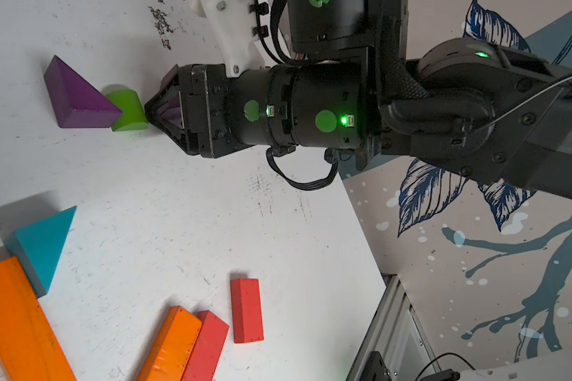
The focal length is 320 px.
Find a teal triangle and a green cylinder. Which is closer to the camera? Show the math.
Teal triangle: pixel (36, 243), depth ≈ 19.8 cm
Green cylinder: pixel (125, 98), depth ≈ 28.7 cm
Comparison: 19.8 < 28.7
Closer to the camera: teal triangle
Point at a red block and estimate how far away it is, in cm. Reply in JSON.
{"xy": [211, 338], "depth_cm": 29.0}
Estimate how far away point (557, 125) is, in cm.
16.4
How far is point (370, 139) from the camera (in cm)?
21.2
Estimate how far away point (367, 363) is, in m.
0.490
